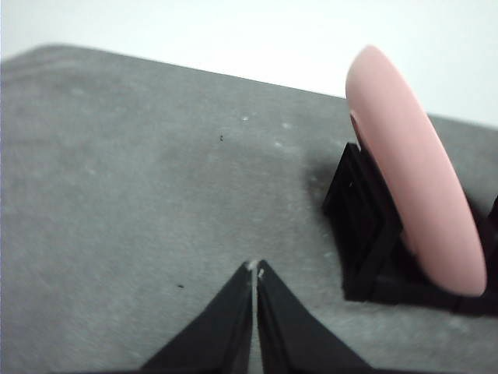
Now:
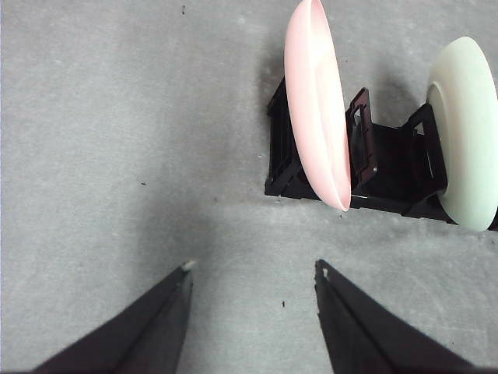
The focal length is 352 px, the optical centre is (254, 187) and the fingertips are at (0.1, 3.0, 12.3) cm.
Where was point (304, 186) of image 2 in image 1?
[400, 281]
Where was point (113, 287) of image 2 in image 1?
out of view
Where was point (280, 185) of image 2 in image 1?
[367, 280]
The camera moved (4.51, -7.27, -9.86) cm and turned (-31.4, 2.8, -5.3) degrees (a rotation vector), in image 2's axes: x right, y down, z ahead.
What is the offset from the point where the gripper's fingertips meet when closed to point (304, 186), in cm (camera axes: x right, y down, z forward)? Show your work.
In image 1: (400, 281)
Lens distortion: small
With the camera's turn undone = (400, 281) rotated by (31.4, -2.8, 5.3) degrees = (380, 96)
Parallax in y = 96 - 186 = -90 px
Pixels from centre = 96 - 187 = -91 px
Depth = (focal length · move down - pixels from centre · move ahead) / parallax = (352 · (-7.27) - (-91) · (-9.86)) / (-90) = (-2559.04 - 897.26) / (-90) = -3456.3 / (-90) = 38.4 cm
Right of the camera = (x - centre x) · depth / focal length = (304 - 254) · 38.4 / 352 = 5.5 cm
Down from the camera = (y - centre y) · depth / focal length = (186 - 187) · 38.4 / 352 = -0.1 cm
From the fingertips = (right, down, depth) - fingertips = (5.5, -0.1, 38.4) - (0.1, 3.0, 12.3) = (5.4, -3.1, 26.1) cm
Between the fingers? no
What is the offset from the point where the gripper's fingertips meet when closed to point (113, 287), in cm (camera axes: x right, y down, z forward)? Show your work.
In image 1: out of view, so can't triangulate
Depth by eye ≈ 30.5 cm
Right of the camera = (x - centre x) · depth / focal length = (113 - 254) · 30.5 / 352 = -12.2 cm
Down from the camera = (y - centre y) · depth / focal length = (287 - 187) · 30.5 / 352 = 8.7 cm
From the fingertips = (right, down, depth) - fingertips = (-12.2, 8.7, 30.5) - (0.1, 3.0, 12.3) = (-12.3, 5.7, 18.2) cm
Between the fingers? no
